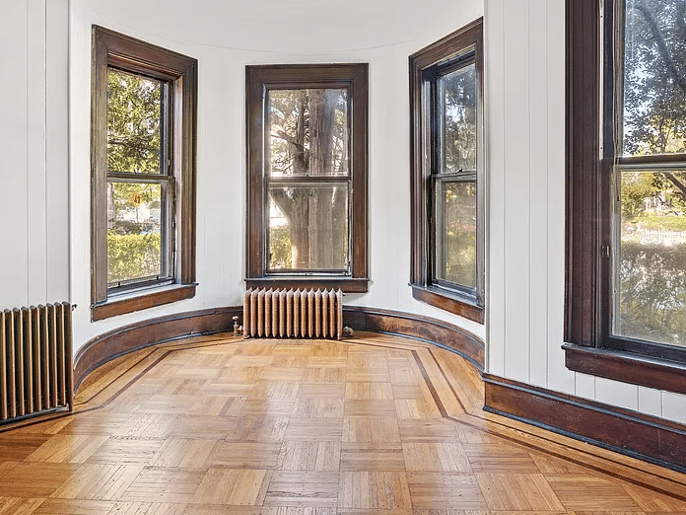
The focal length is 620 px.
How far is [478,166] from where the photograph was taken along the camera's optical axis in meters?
4.26

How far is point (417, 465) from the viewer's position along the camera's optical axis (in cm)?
282

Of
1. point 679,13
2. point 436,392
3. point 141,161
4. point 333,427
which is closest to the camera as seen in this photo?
point 679,13

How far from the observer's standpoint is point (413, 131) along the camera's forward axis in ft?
16.4

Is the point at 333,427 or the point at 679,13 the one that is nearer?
the point at 679,13

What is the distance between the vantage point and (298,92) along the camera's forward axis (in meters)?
5.37

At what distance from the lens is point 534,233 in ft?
10.4

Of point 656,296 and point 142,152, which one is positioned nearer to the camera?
point 656,296

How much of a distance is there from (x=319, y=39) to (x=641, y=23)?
309 centimetres

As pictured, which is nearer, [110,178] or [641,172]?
[641,172]

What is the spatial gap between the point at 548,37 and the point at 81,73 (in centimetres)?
284

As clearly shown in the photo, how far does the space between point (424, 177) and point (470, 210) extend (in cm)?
59

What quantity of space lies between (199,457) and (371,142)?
10.6ft

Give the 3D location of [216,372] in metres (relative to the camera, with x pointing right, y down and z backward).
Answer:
(-0.86, 0.77, -4.27)

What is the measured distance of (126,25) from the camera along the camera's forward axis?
4.32 meters

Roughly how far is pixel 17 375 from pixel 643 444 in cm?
307

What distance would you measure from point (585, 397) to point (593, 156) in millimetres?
1136

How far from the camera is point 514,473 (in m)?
2.74

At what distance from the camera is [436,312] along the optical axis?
197 inches

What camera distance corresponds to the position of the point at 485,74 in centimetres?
325

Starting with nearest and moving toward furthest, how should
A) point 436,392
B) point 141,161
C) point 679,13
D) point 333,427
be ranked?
point 679,13, point 333,427, point 436,392, point 141,161

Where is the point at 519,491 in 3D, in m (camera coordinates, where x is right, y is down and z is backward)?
(0.70, 0.92, -2.57)

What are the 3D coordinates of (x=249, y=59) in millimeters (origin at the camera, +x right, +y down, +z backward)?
(-816, -1730, -5252)
